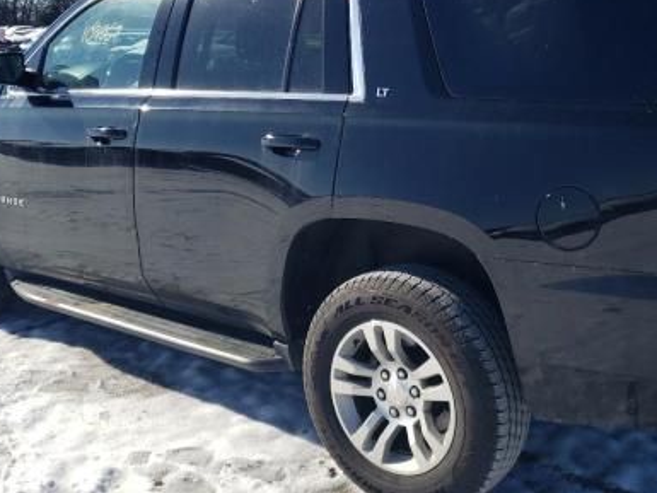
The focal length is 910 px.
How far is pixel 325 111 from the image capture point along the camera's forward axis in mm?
3251

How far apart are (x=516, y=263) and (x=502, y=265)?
48 mm

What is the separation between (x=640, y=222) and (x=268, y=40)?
5.51 ft

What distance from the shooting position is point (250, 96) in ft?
11.6

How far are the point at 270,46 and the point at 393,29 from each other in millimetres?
616

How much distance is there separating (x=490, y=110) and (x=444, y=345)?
76cm

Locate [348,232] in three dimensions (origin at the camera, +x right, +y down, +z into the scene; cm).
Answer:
(8, -5, 339)

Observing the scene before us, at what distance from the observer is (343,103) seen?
126 inches

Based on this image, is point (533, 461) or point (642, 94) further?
point (533, 461)

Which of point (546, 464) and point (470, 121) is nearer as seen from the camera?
point (470, 121)

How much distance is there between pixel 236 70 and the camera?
12.0ft

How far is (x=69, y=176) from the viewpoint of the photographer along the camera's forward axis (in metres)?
4.18

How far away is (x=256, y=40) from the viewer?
3.62 meters

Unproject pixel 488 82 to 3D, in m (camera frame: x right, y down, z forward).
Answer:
(0.51, -0.52, 2.89)

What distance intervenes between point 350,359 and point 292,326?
0.36 m

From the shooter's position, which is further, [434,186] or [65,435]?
[65,435]

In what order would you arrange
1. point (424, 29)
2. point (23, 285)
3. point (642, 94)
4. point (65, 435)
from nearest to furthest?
point (642, 94), point (424, 29), point (65, 435), point (23, 285)

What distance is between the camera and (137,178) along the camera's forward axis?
3.86 m

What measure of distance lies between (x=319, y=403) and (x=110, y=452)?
92 cm

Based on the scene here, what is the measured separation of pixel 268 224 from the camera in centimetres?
340

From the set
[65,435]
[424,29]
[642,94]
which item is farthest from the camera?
[65,435]

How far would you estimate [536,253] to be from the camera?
108 inches
